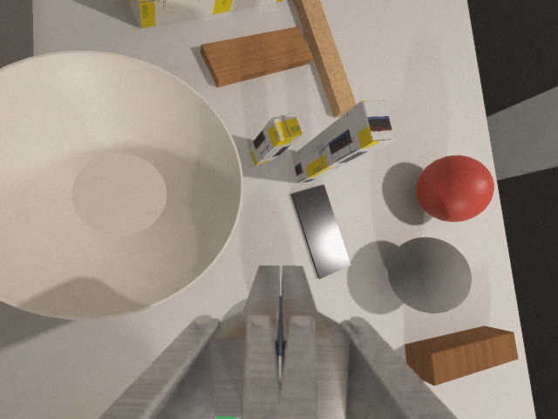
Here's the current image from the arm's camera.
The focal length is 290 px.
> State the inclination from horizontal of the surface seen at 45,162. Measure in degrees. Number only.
40
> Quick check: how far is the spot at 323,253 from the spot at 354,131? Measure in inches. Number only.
4.6
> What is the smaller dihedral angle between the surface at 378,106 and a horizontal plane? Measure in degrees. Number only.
1
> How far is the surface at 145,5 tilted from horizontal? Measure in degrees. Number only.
90
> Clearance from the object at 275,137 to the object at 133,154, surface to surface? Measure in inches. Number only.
1.1
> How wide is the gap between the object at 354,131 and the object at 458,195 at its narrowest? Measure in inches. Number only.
4.1
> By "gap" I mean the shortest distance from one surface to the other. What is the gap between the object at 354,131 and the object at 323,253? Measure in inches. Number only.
0.2
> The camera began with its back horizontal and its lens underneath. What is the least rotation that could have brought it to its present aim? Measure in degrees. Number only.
24
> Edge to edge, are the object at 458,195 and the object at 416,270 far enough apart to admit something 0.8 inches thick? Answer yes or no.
Yes.
